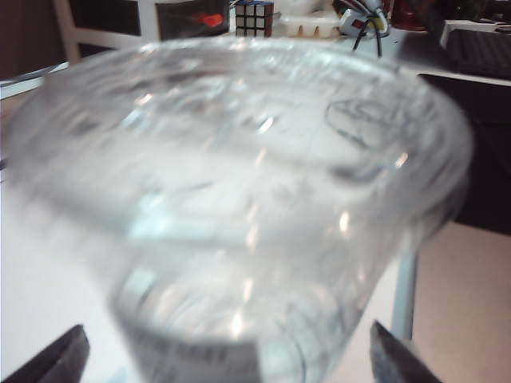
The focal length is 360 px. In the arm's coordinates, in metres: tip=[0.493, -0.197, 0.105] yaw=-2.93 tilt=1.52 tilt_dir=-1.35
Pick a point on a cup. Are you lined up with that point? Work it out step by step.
Cup: at (240, 207)
Spot straight below the gripper: below the picture
Offset right in the picture ≈ -0.010 m
Offset up in the picture ≈ 0.148 m
Picture right, in the arm's axes = (cos(yaw), sin(yaw)) = (cos(-2.93), sin(-2.93)) = (-0.978, -0.210)
Picture up, in the arm's axes = (-sin(yaw), cos(yaw)) = (0.210, -0.978)
Move = offset right × picture right + offset up × picture up = -0.010 × (-0.978, -0.210) + 0.148 × (0.210, -0.978) = (0.041, -0.143) m
Target = tip + move = (0.493, -0.197) + (0.041, -0.143) = (0.534, -0.340) m
Length of the move = √(0.041² + (-0.143)²) = 0.149 m
Lined up (within 0.02 m)? 0.149 ≥ 0.02, so no
